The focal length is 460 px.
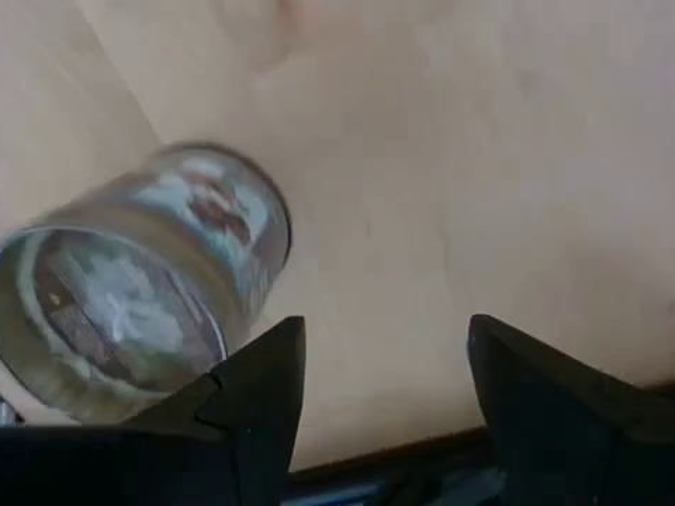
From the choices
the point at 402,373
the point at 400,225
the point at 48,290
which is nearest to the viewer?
the point at 48,290

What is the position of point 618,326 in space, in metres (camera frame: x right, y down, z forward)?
(0.131, 0.035, 0.210)

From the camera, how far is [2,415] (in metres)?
0.279

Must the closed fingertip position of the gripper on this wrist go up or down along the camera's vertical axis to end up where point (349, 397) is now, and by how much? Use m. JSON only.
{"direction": "down", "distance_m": 0.058}

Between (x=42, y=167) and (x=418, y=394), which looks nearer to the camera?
(x=42, y=167)

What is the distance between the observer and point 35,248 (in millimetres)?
130

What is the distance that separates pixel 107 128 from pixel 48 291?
0.295 feet

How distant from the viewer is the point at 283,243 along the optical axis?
203 millimetres

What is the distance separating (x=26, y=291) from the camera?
138mm

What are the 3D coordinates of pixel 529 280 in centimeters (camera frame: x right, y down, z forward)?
(8.7, 1.3, 20.6)

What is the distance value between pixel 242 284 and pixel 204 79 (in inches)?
3.52

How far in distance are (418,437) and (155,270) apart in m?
0.184

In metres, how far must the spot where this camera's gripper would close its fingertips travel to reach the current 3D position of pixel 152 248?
0.069

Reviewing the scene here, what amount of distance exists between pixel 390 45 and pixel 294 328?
0.125 meters

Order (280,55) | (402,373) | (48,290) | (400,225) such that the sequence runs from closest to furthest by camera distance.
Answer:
(48,290), (280,55), (400,225), (402,373)

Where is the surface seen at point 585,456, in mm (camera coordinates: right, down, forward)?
(35, 29, 63)

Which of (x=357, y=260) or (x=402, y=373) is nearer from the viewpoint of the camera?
(x=357, y=260)

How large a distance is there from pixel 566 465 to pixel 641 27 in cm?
16.4

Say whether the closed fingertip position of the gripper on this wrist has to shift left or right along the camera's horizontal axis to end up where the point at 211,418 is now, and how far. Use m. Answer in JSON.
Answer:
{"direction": "left", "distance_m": 0.028}

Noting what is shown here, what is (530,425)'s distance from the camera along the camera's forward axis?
0.254 feet

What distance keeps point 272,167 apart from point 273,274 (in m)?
0.046

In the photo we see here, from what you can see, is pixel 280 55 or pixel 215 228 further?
pixel 280 55

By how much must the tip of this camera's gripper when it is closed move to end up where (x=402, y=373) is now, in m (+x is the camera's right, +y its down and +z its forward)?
(0.022, 0.042, 0.127)

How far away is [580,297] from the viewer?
0.206 metres

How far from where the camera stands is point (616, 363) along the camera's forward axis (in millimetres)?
218

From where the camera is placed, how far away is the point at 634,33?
0.531 ft

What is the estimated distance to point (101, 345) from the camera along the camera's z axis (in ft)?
0.478
